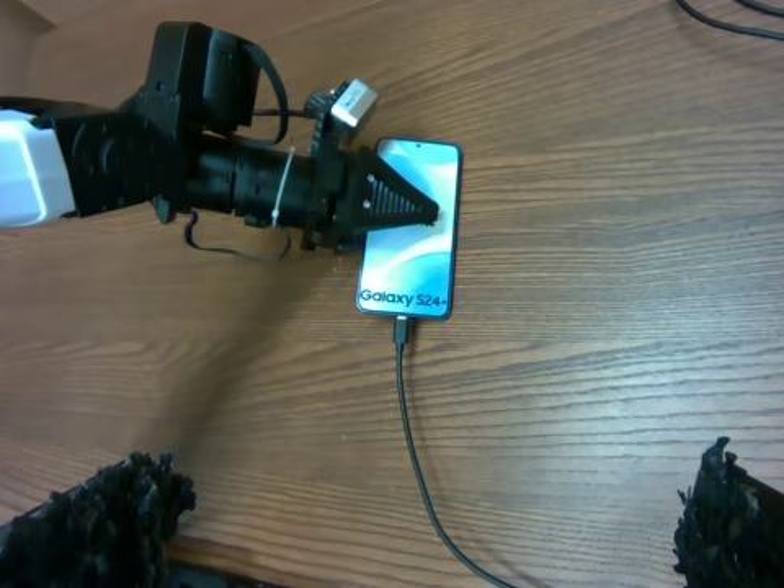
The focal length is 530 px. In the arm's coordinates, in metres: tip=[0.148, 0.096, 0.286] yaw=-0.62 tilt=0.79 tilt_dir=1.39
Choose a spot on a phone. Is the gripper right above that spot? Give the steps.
Phone: pixel (405, 283)
Where the gripper would land: (610, 453)
Offset right in the picture ≈ -0.151 m
Offset up in the picture ≈ 0.133 m
Picture right, in the arm's axes = (cos(yaw), sin(yaw)) = (cos(-0.62), sin(-0.62)) = (0.814, -0.581)
Picture up, in the arm's axes = (-sin(yaw), cos(yaw)) = (0.581, 0.814)
Move = offset right · picture right + offset up · picture up = -0.151 · (0.814, -0.581) + 0.133 · (0.581, 0.814) = (-0.046, 0.196) m
Target = tip + move = (0.148, 0.096) + (-0.046, 0.196) = (0.102, 0.292) m
Length of the move = √((-0.046)² + 0.196²) = 0.201 m
Lined up (within 0.02 m)? 0.201 ≥ 0.02, so no
